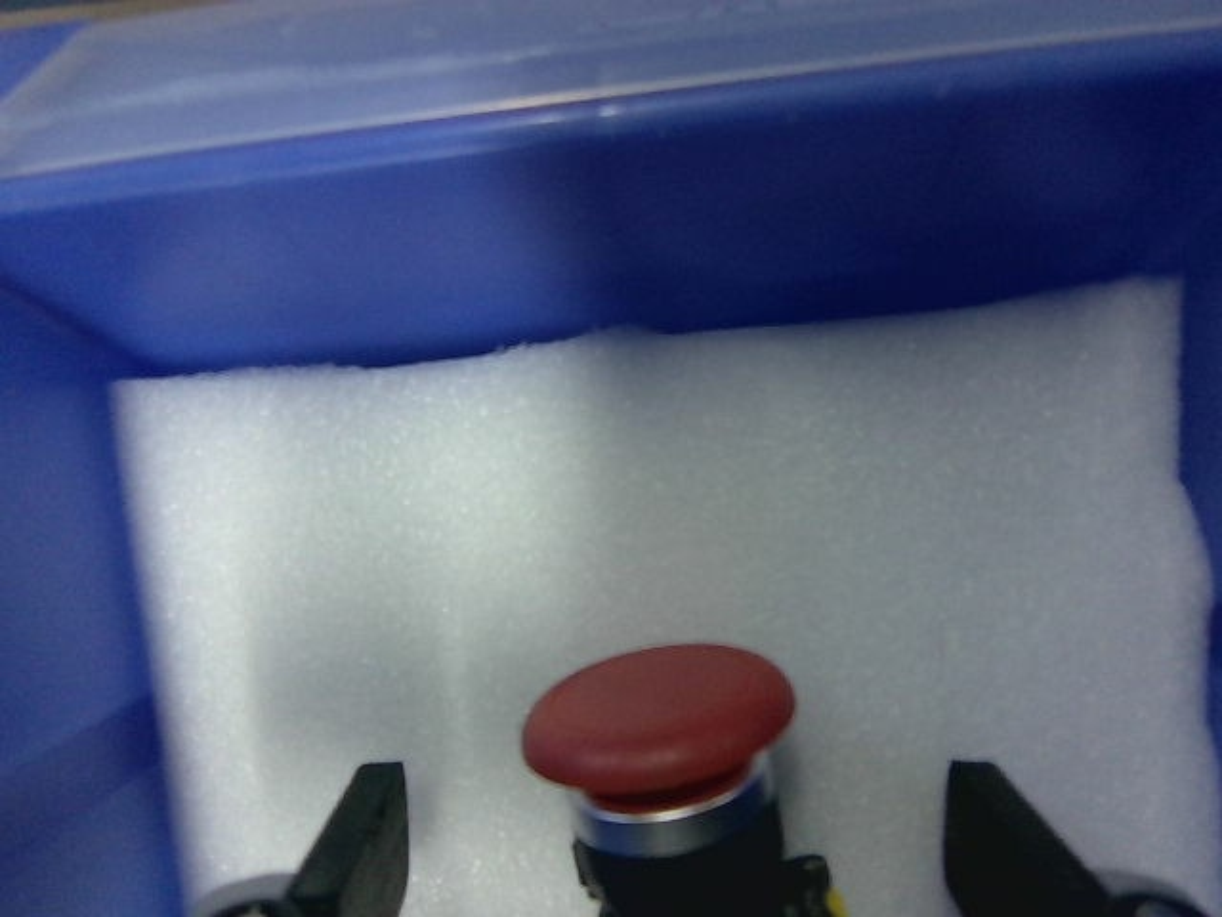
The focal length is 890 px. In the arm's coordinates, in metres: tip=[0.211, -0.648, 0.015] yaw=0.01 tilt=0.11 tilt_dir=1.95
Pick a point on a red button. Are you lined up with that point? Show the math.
Red button: pixel (661, 711)
Spot straight below the gripper: (684, 779)
Error right in the picture ≈ -0.004 m
Error up in the picture ≈ 0.025 m
Picture right, in the arm's axes = (cos(yaw), sin(yaw)) = (cos(0.01), sin(0.01)) = (1.000, 0.010)
Picture up, in the arm's axes = (-sin(yaw), cos(yaw)) = (-0.010, 1.000)
Move = error right × picture right + error up × picture up = -0.004 × (1.000, 0.010) + 0.025 × (-0.010, 1.000) = (-0.004, 0.025) m
Target = tip + move = (0.211, -0.648) + (-0.004, 0.025) = (0.207, -0.623) m
Distance to move = √((-0.004)² + 0.025²) = 0.025 m
Lined up (within 0.02 m)? 0.025 ≥ 0.02, so no
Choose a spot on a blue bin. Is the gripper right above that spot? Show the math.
Blue bin: pixel (571, 209)
Spot straight below the gripper: (684, 779)
Error right in the picture ≈ -0.014 m
Error up in the picture ≈ 0.091 m
Picture right, in the arm's axes = (cos(yaw), sin(yaw)) = (cos(0.01), sin(0.01)) = (1.000, 0.010)
Picture up, in the arm's axes = (-sin(yaw), cos(yaw)) = (-0.010, 1.000)
Move = error right × picture right + error up × picture up = -0.014 × (1.000, 0.010) + 0.091 × (-0.010, 1.000) = (-0.015, 0.091) m
Target = tip + move = (0.211, -0.648) + (-0.015, 0.091) = (0.196, -0.557) m
Distance to move = √((-0.015)² + 0.091²) = 0.092 m
Lined up (within 0.02 m)? 0.092 ≥ 0.02, so no
